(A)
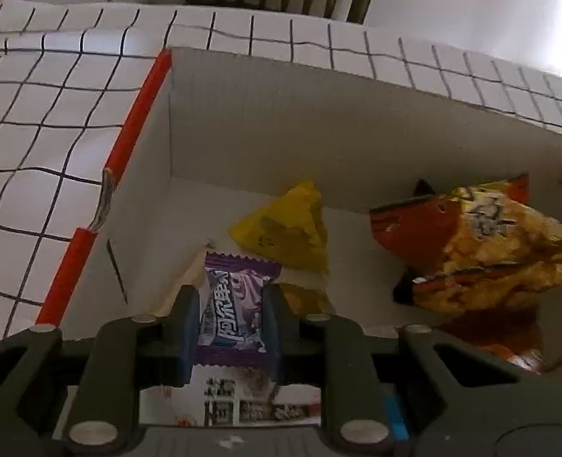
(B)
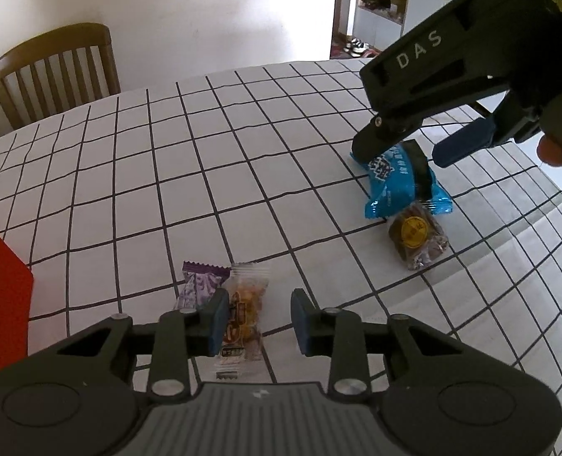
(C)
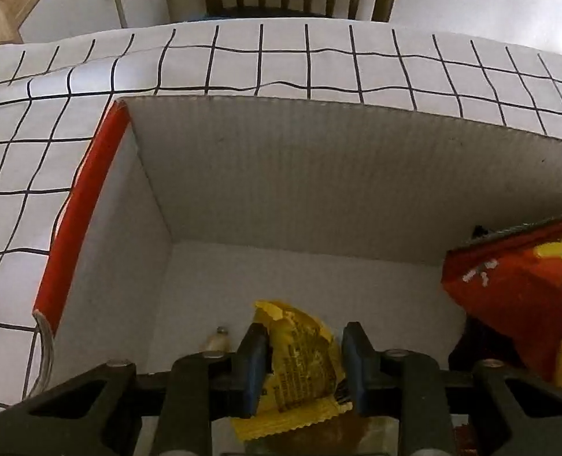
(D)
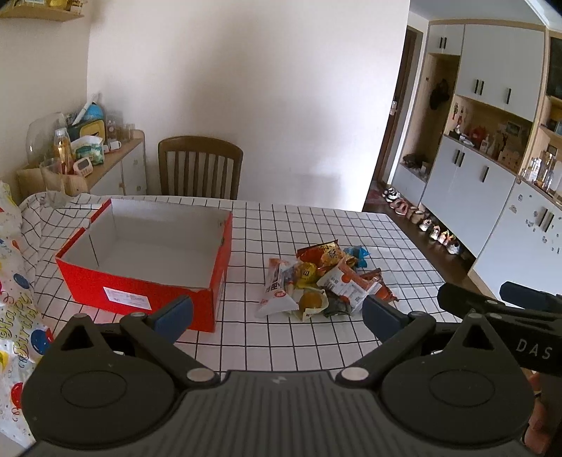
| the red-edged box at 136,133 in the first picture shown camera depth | 190 millimeters |
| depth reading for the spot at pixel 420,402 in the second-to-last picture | 76 millimeters |
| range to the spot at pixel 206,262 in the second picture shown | 187 millimeters |
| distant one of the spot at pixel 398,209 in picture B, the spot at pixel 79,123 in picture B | the spot at pixel 79,123 in picture B |
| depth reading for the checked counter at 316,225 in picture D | 695 millimeters |
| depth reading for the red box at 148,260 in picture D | 483 millimeters |
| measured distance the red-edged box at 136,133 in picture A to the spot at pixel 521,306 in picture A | 199 millimeters |
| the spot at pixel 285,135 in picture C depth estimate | 161 millimeters |
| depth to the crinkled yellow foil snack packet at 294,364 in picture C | 138 millimeters |
